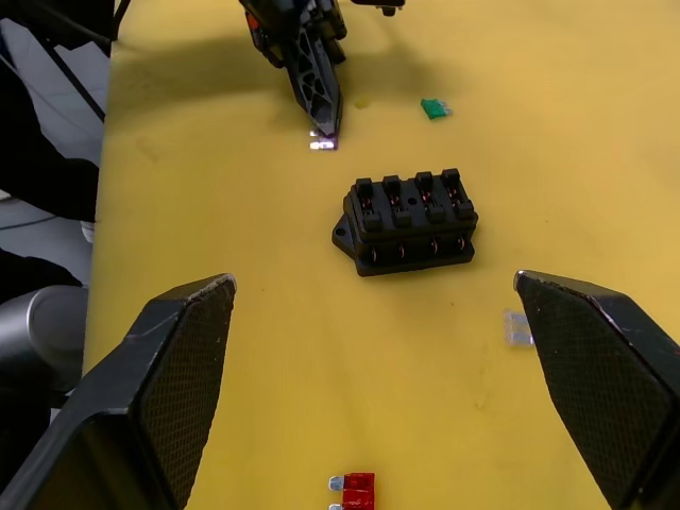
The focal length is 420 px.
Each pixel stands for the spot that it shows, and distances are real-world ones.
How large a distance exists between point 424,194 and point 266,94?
0.17 meters

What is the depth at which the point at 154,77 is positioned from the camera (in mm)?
332

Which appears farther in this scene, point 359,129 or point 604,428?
point 359,129

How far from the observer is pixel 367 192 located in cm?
21.2

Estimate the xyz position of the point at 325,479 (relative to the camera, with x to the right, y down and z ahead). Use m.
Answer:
(-0.006, 0.096, 0.174)

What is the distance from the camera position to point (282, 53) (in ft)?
0.92

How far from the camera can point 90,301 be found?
0.761 feet

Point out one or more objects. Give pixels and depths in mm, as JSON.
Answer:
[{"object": "red fuse", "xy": [359, 487], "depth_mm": 163}]

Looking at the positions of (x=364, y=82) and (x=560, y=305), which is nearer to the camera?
(x=560, y=305)

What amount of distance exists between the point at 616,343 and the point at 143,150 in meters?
0.30

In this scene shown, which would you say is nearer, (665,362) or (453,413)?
(665,362)

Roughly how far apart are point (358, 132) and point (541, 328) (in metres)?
0.21

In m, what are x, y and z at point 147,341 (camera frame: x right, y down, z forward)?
(-0.031, 0.015, 0.066)

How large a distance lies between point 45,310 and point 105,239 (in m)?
0.15

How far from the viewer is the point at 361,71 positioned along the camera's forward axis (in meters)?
0.31

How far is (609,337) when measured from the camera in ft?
0.23

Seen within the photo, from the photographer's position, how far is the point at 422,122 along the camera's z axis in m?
0.28

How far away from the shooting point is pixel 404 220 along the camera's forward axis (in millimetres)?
202
